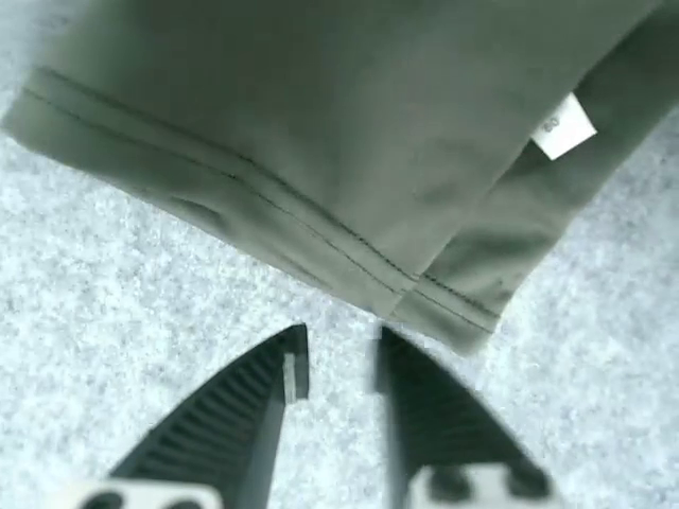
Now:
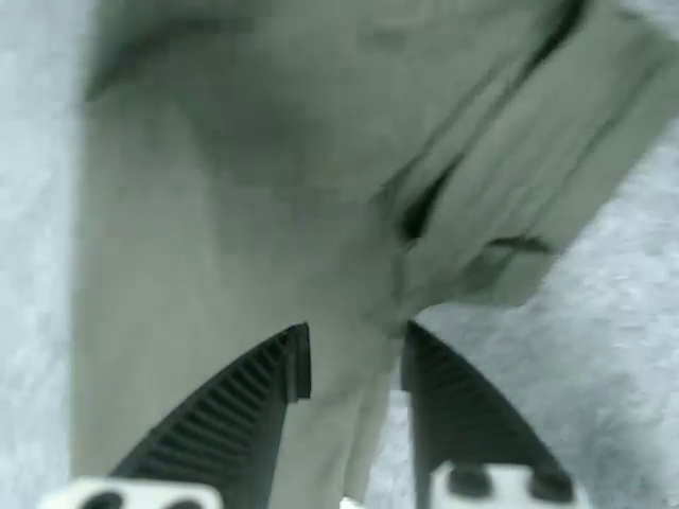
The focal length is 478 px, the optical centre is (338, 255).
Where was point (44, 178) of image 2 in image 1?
out of view
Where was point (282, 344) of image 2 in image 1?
on the gripper
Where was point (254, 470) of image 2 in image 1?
on the gripper
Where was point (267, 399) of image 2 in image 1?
on the gripper
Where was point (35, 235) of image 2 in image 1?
out of view
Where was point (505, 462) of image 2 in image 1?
on the gripper
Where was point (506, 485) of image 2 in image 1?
on the gripper
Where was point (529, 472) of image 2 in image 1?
on the gripper
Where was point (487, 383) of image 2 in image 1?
on the gripper
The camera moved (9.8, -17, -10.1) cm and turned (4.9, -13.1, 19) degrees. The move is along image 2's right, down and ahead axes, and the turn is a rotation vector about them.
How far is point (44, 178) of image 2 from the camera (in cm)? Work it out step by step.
In image 1: out of view, so can't triangulate
Estimated depth ≈ 20.4 cm
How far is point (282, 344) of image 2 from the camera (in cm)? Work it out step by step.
In image 1: it moves with the camera, so can't triangulate
Estimated depth ≈ 12.2 cm
